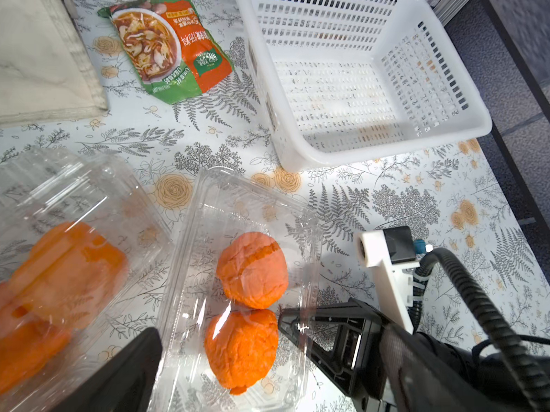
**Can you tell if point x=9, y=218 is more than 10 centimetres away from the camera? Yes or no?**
yes

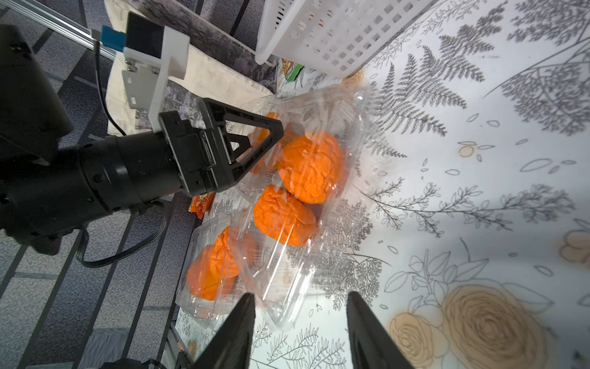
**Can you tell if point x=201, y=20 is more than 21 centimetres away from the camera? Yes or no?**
yes

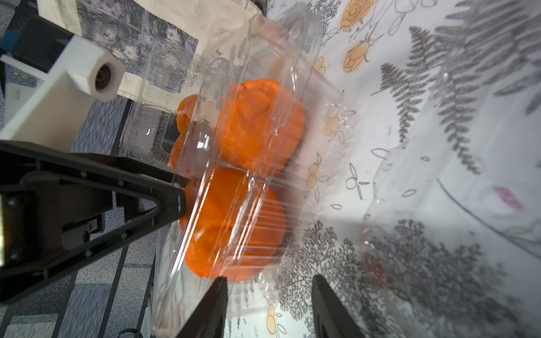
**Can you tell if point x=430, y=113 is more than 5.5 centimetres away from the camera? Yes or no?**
yes

